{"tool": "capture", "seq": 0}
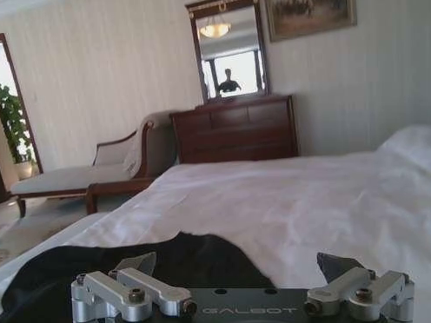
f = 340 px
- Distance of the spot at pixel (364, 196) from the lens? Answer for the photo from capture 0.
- 2.9 ft
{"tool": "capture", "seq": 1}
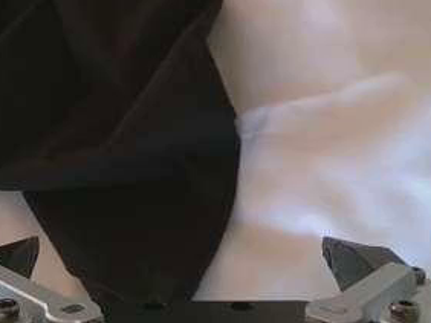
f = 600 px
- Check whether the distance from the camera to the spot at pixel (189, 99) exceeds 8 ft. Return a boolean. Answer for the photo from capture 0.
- True
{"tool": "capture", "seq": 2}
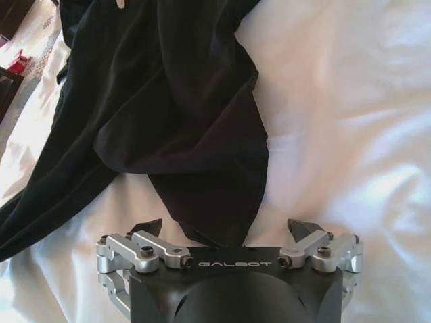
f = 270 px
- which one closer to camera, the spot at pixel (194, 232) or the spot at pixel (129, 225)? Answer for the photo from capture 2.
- The spot at pixel (194, 232)
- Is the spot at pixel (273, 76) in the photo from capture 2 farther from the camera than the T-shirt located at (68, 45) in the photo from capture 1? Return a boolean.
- False
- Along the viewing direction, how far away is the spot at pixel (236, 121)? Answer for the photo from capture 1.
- 1.0 ft
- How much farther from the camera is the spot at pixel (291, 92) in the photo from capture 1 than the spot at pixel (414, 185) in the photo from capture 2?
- 0.4 ft
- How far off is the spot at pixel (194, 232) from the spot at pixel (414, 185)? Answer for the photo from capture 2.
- 0.5 ft
